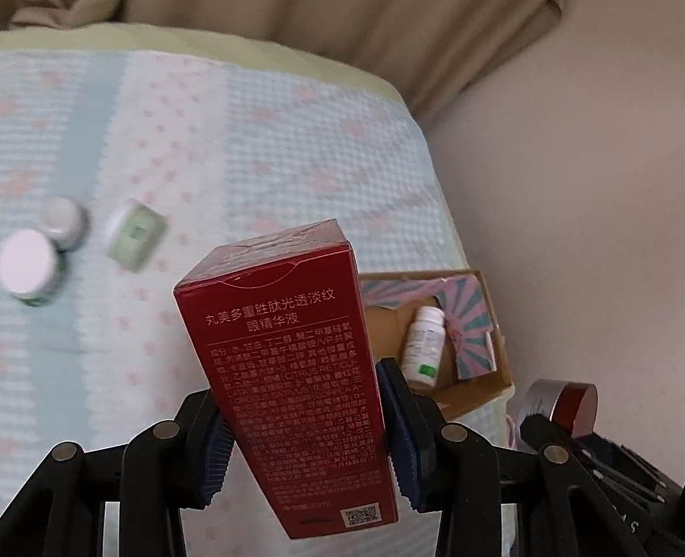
ok so the surface at (x=295, y=57) and the surface at (x=268, y=209), which one is further away from the camera in this shot Answer: The surface at (x=295, y=57)
Could you estimate how far the surface at (x=611, y=216) is from the camera? A rough figure will do. Answer: 590mm
How far away does the surface at (x=116, y=411) sit from the point where this was shot? A rough figure will do. Answer: 288mm
So how far away from us is the surface at (x=509, y=294) in this picture? A rough figure will do. Answer: 834mm
Depth of the surface at (x=323, y=33) from the viewer? A rough figure will do. Answer: 673mm
what depth is the surface at (x=355, y=101) at
A rough figure will do. Answer: 592mm
Could you tell me how far apart the surface at (x=295, y=57) and the surface at (x=323, y=33) really are? A rough figure will do. Answer: 166mm
